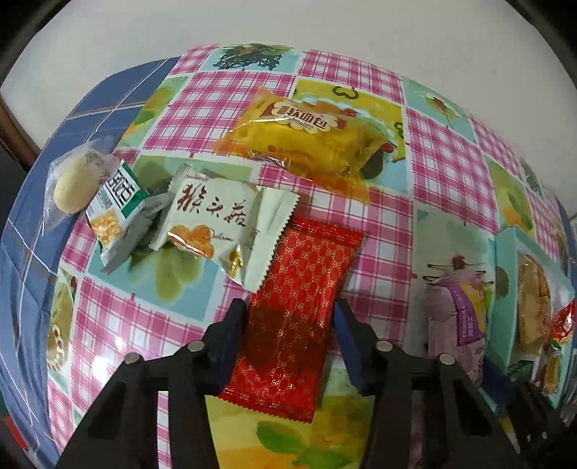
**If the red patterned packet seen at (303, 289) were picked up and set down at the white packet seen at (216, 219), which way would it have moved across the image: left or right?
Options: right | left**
left

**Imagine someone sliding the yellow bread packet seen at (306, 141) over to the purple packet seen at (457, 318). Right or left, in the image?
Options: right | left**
right

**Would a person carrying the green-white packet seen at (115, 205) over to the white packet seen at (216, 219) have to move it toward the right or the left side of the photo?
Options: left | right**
right

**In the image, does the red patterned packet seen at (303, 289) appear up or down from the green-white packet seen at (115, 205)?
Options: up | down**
down

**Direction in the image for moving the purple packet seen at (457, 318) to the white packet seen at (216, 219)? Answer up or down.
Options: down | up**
up

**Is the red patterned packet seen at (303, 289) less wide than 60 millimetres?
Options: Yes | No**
Yes

